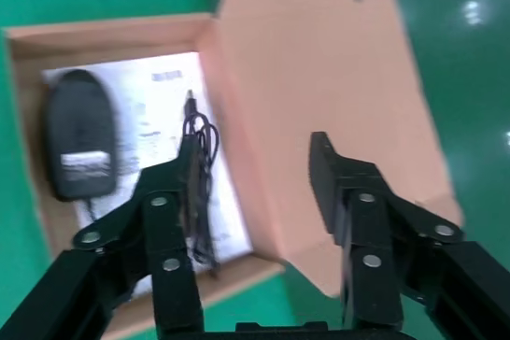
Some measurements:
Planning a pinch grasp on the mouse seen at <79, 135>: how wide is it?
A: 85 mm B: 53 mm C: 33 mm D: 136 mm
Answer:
B
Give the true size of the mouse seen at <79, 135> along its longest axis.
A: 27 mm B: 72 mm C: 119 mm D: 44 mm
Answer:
C
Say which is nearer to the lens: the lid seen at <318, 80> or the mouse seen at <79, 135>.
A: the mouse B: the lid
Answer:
A
